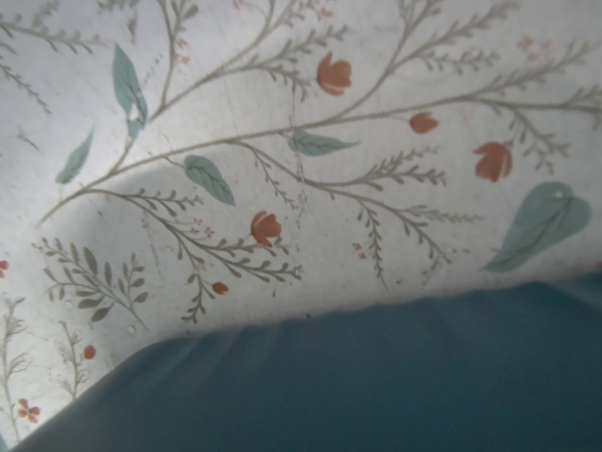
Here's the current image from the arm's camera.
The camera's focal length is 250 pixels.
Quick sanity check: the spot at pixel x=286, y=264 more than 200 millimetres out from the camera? no
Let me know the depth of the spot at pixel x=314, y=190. 89 millimetres
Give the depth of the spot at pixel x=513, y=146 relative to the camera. 76 millimetres
